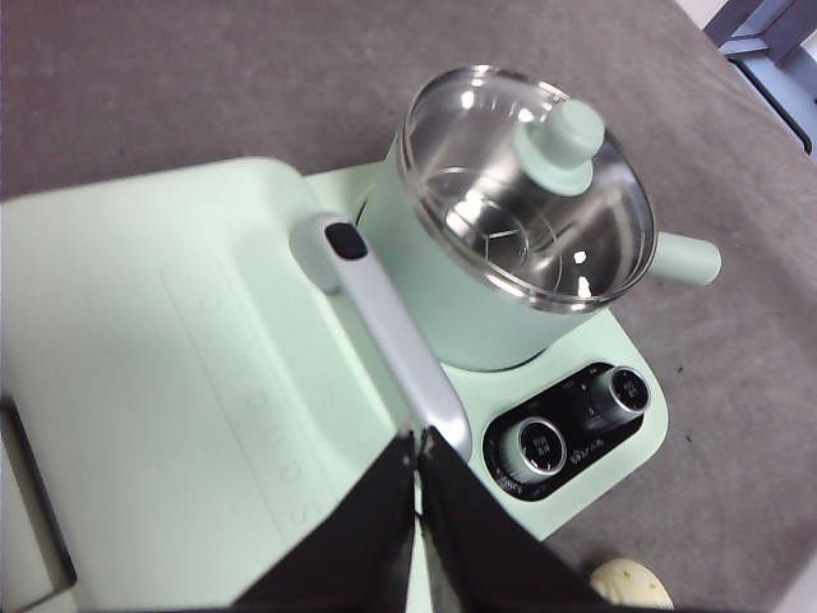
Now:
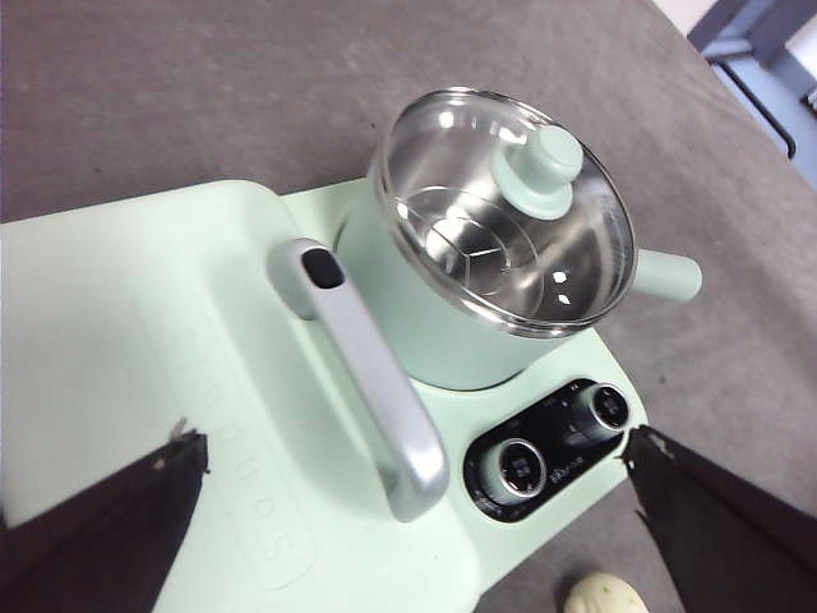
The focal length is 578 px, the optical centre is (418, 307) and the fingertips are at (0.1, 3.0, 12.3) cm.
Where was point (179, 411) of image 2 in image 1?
[207, 380]
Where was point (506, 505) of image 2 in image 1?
[526, 483]
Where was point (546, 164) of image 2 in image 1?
[567, 138]
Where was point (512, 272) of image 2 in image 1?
[530, 254]
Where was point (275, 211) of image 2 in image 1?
[297, 188]
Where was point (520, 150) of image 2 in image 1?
[540, 126]
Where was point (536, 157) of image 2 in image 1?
[558, 131]
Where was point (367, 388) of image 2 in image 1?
[392, 357]
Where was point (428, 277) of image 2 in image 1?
[451, 252]
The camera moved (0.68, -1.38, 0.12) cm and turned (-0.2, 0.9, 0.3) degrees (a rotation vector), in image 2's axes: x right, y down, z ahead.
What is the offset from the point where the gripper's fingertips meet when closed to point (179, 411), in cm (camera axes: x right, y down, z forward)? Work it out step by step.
Same point in image 1: (207, 380)
Lens distortion: small
With the camera's turn undone = (207, 380) rotated by (0.2, -0.9, -0.3) degrees = (197, 380)
Parallax in y = 380 - 411 = -31 px
Pixels from centre = 380 - 307 = 73 px
Depth = (focal length × move down - pixels from centre × move ahead) / parallax = (578 × (-1.38) - 73 × 0.12) / (-31) = (-797.64 - 8.76) / (-31) = -806.4 / (-31) = 26.0 cm
Right of the camera = (x - centre x) × depth / focal length = (179 - 418) × 26.0 / 578 = -10.8 cm
Down from the camera = (y - centre y) × depth / focal length = (411 - 307) × 26.0 / 578 = 4.7 cm
Offset = (right, down, depth) - fingertips = (-10.8, 4.7, 26.0) - (0.1, 3.0, 12.3) = (-10.9, 1.7, 13.7) cm
Between the fingers? no
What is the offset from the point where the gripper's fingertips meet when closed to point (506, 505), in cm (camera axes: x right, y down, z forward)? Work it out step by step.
Same point in image 1: (526, 483)
Lens distortion: small
With the camera's turn undone = (526, 483) rotated by (0.2, -0.9, -0.3) degrees = (517, 480)
Parallax in y = 480 - 505 = -25 px
Pixels from centre = 480 - 307 = 173 px
Depth = (focal length × move down - pixels from centre × move ahead) / parallax = (578 × (-1.38) - 173 × 0.12) / (-25) = (-797.64 - 20.76) / (-25) = -818.4 / (-25) = 32.7 cm
Right of the camera = (x - centre x) × depth / focal length = (506 - 418) × 32.7 / 578 = 5.0 cm
Down from the camera = (y - centre y) × depth / focal length = (505 - 307) × 32.7 / 578 = 11.2 cm
Offset = (right, down, depth) - fingertips = (5.0, 11.2, 32.7) - (0.1, 3.0, 12.3) = (4.9, 8.2, 20.4) cm
Between the fingers? no
